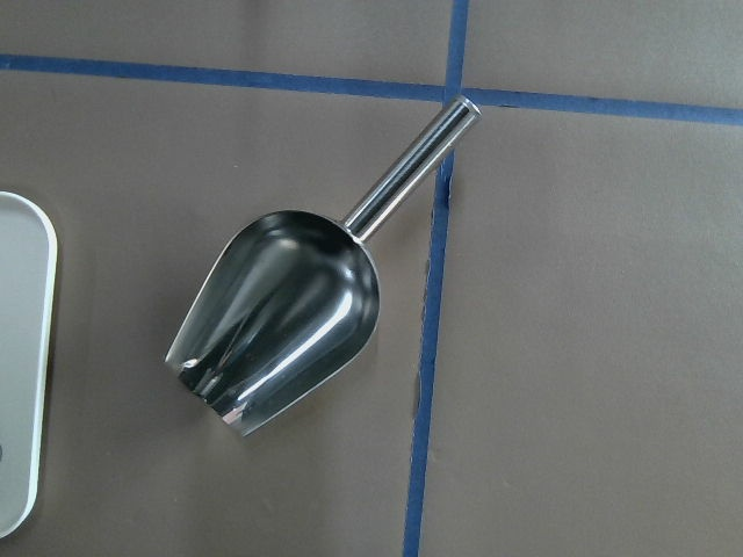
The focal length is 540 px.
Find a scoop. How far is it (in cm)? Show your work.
Pixel: (289, 315)
Endpoints: (196, 395), (479, 112)
Size in pixels = √((479 − 196)² + (395 − 112)²) = 400 px
Real size ≈ 23.7 cm
Distance from the camera = focal length × real size ÷ size in pixels = 540 × 23.7 ÷ 400 = 32.0 cm
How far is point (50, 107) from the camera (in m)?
0.347
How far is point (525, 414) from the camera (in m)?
0.339
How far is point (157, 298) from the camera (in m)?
0.346
